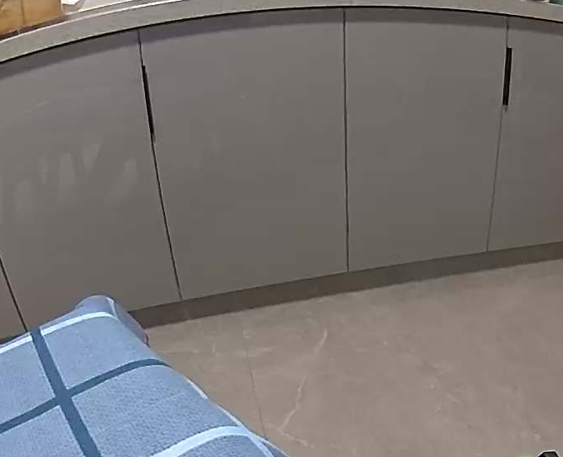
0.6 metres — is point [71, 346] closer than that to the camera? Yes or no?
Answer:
Yes.
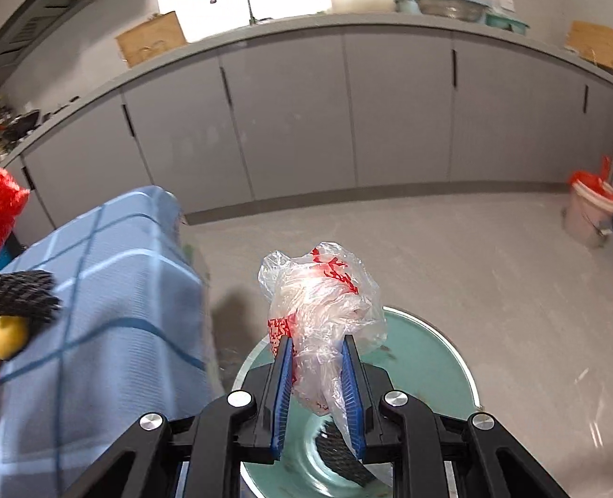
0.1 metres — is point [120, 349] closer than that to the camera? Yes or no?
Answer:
No.
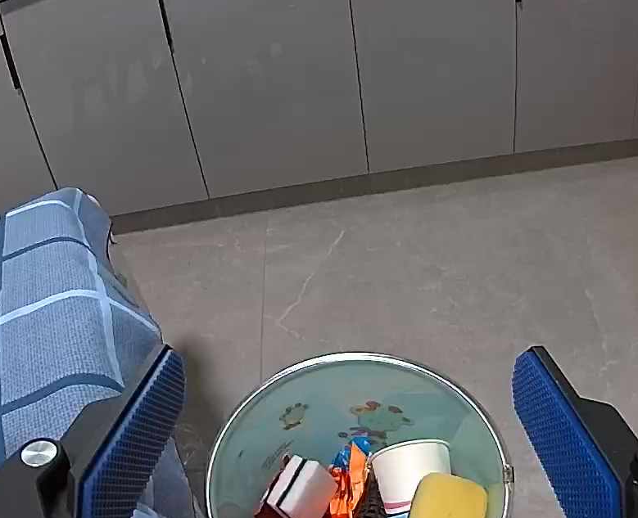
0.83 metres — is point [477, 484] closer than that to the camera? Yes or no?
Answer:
Yes.
